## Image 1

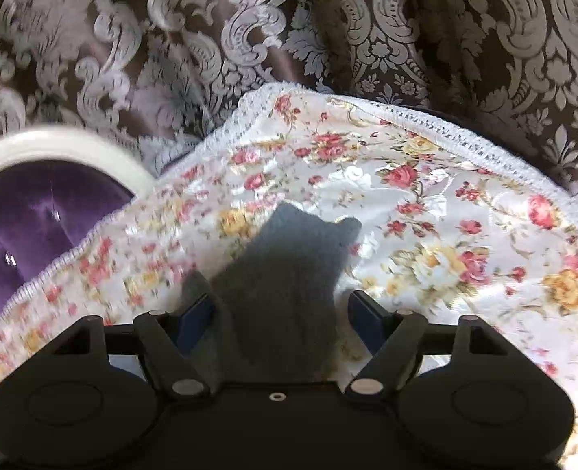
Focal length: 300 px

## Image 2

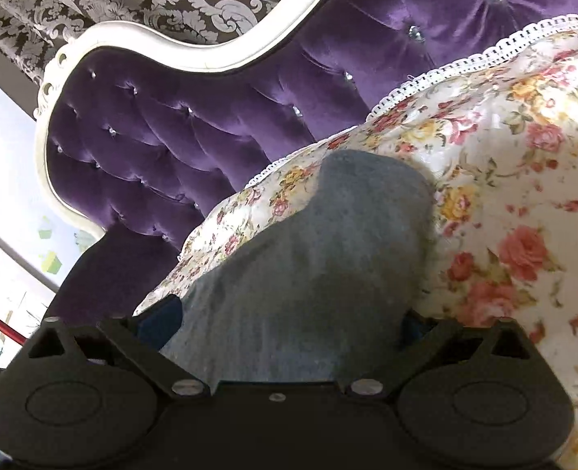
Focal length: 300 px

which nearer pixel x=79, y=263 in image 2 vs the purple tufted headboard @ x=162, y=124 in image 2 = The purple tufted headboard @ x=162, y=124 in image 2
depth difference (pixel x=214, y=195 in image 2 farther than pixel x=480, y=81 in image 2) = 36.1 centimeters
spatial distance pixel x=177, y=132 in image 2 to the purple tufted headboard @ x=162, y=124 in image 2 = 3.3 centimeters
